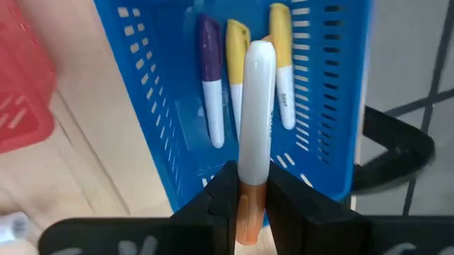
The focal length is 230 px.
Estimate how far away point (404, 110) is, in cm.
143.7
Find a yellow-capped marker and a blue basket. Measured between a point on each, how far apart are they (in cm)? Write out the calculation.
Yellow-capped marker: at (238, 35), depth ≈ 13.6 cm
Blue basket: at (149, 25), depth ≈ 12.8 cm
Difference across the image ≈ 5.0 cm
Depth difference = 13.6 - 12.8 = 0.8 cm
Total distance = √(difference across the image² + depth difference²) = √(5.0² + 0.8²) = 5.1 cm
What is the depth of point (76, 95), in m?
0.136
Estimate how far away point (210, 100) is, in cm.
15.0
